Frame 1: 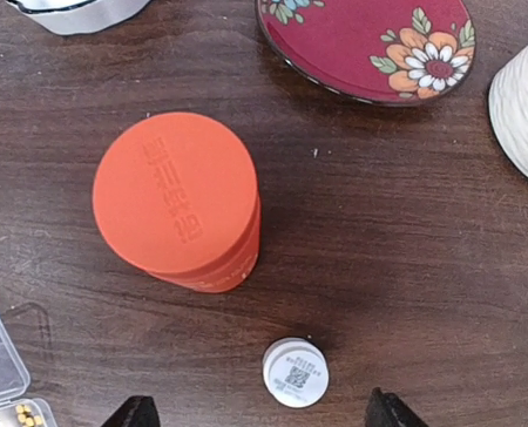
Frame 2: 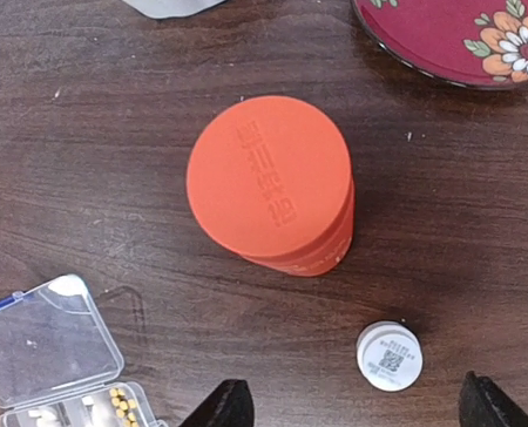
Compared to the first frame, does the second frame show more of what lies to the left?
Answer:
Yes
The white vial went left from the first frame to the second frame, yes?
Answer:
No
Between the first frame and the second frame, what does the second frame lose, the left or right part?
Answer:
Right
